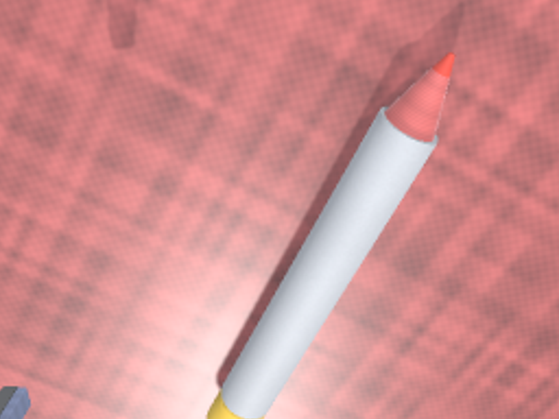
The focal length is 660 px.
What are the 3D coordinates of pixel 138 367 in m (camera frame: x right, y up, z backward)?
(-0.036, -0.041, -0.183)

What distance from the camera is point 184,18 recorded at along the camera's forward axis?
0.132 m

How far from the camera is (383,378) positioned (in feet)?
0.578

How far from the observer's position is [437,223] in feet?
0.492

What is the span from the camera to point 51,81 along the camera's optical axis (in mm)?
143

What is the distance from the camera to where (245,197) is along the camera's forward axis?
0.152m

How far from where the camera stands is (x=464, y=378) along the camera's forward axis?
0.173m

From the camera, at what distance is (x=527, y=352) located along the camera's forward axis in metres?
0.167

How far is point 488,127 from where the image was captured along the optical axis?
0.448 feet

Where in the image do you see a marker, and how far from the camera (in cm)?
[332,254], 14.1 cm
